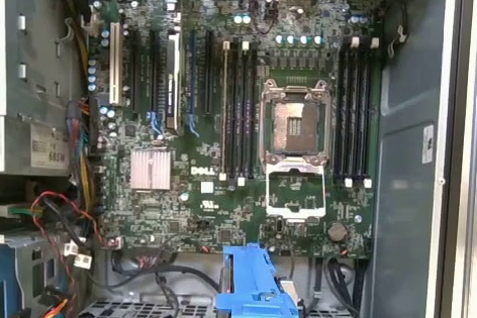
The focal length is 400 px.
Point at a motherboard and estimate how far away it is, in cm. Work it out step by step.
Pixel: (233, 100)
Opposite edges: (92, 107), (377, 119)
Span in the image = √((377 - 92)² + (119 - 107)²) = 285 px
Physical span ≈ 31.5 cm
Depth = focal length · physical span / span in the image = 400 · 31.5 / 285 = 44.2 cm
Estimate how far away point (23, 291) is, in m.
0.333
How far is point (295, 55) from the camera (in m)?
0.429
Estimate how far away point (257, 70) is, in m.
0.432
